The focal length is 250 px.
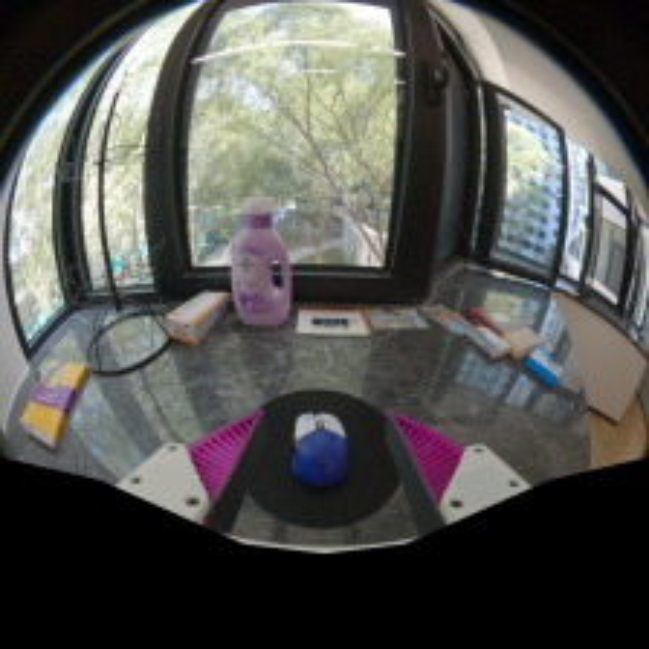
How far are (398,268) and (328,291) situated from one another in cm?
18.7

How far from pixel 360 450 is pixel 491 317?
1.758 ft

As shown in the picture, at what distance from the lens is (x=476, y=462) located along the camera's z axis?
82 millimetres

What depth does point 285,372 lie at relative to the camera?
0.421 meters

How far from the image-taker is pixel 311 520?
0.207 metres

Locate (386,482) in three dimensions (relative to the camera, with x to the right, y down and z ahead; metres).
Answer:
(0.073, 0.188, 0.251)

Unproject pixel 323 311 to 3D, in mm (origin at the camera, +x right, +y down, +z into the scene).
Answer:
(-5, -30, 613)

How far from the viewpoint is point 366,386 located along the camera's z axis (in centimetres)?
39.9

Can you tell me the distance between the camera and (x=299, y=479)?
0.246 m

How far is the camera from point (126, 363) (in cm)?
38.8

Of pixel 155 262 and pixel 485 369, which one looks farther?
pixel 155 262

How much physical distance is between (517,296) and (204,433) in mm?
1163

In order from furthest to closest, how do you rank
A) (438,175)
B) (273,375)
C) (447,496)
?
(438,175)
(273,375)
(447,496)

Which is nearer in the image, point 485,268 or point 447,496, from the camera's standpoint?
point 447,496

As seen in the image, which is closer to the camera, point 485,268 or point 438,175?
point 438,175

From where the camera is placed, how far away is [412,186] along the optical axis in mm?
493

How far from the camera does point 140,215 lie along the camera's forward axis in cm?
51.0

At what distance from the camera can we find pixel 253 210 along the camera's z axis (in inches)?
16.90

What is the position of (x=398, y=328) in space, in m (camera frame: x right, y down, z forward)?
(0.168, 0.012, 0.567)

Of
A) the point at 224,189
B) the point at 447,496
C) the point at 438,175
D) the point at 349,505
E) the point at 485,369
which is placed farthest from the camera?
the point at 224,189

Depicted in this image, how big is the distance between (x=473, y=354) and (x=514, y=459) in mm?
272

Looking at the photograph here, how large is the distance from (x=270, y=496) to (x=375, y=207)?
642mm

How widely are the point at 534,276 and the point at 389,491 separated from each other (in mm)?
1473
